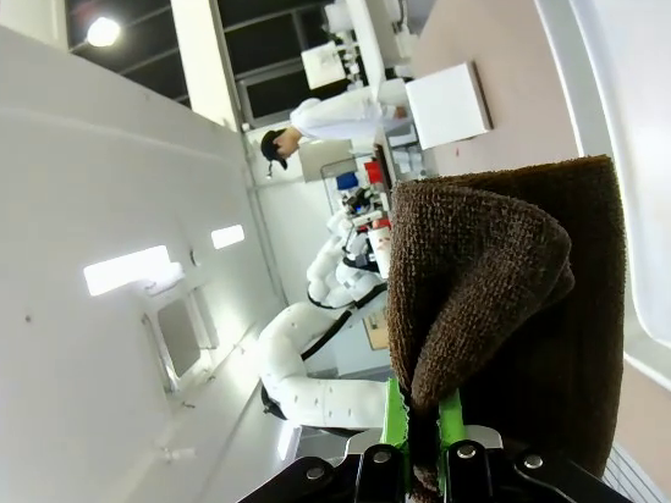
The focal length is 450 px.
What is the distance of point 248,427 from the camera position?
3623mm

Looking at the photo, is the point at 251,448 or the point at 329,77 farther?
the point at 329,77

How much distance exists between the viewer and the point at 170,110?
384.2cm

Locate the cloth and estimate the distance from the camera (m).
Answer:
[500,286], 0.113 m

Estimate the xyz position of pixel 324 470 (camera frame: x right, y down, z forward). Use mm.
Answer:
(-2, 50, 93)

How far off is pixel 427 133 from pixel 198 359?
9.630 ft

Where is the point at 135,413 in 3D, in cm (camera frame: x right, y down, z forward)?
(-111.5, 88.7, 219.1)

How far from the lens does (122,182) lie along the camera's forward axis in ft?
8.93

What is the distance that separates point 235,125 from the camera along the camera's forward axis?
545.6cm

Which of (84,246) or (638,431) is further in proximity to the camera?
(84,246)

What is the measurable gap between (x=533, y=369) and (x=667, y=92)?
0.715ft

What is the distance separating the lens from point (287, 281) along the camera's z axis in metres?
5.82

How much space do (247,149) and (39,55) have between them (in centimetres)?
388.3

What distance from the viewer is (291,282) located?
5819 mm

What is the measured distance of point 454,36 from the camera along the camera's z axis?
62.9 cm

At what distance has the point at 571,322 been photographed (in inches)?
5.17

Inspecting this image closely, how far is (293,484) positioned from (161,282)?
10.115 ft

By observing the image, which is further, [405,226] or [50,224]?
[50,224]
